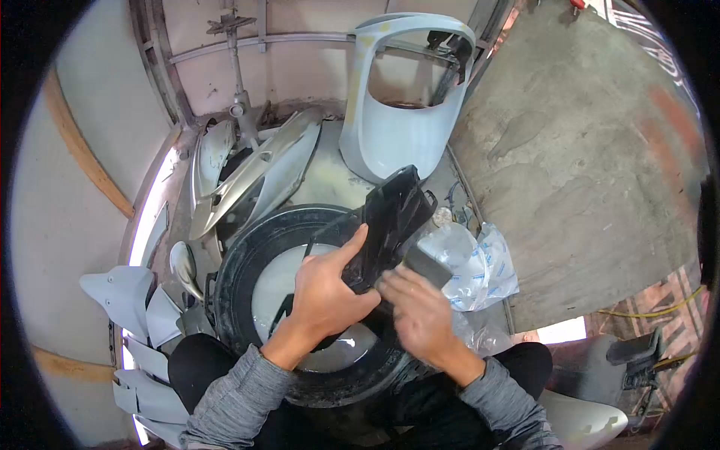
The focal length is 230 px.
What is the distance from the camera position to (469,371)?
266 millimetres

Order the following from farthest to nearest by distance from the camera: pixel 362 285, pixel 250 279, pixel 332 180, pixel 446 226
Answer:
pixel 332 180
pixel 446 226
pixel 250 279
pixel 362 285

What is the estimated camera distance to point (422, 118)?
734mm

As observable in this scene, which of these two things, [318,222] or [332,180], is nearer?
[318,222]

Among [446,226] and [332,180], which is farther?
[332,180]

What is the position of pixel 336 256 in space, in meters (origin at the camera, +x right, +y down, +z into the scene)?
(-0.032, 0.028, 0.266)

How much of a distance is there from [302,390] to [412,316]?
0.31 metres

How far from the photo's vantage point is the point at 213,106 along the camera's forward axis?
812 millimetres

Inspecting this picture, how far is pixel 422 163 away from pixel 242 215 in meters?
0.67

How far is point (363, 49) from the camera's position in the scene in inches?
19.80

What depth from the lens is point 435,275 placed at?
297 millimetres

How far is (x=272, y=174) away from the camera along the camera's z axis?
641mm

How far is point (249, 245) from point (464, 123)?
0.99m

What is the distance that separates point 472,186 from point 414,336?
83.9cm

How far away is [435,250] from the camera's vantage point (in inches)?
28.35

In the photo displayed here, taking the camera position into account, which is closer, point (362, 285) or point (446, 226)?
point (362, 285)

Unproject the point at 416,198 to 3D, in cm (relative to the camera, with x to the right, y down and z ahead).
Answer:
(8.3, -5.3, 35.7)

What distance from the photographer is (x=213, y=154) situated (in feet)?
2.06

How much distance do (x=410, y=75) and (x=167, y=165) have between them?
1274 millimetres

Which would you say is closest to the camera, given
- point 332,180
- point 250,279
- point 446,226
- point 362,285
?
point 362,285

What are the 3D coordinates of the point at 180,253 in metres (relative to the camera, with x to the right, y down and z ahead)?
(-0.586, 0.068, 0.564)

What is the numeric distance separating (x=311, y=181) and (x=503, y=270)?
0.73 meters

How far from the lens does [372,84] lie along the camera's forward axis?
95.3 centimetres
